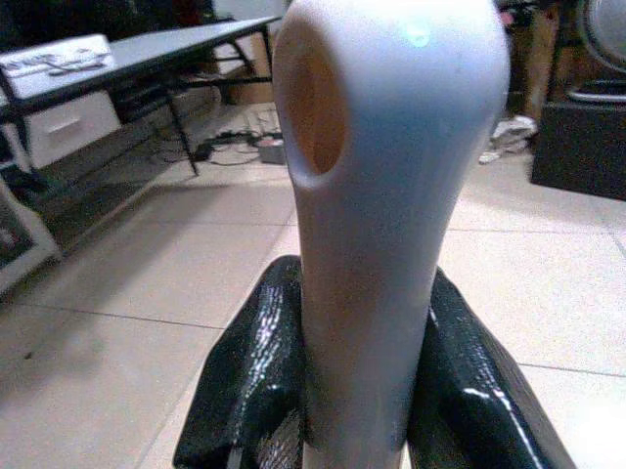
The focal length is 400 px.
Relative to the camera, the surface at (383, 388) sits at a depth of 6.3cm.
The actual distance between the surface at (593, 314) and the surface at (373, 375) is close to 105.1cm.
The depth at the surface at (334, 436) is 7.1cm.
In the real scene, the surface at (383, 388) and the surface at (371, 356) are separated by 0.8cm, point to point.
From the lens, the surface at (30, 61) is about 95.4cm away.
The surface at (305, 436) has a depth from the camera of 7.0cm.
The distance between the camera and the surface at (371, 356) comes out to 6.0cm.
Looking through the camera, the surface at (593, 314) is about 89.5cm away.
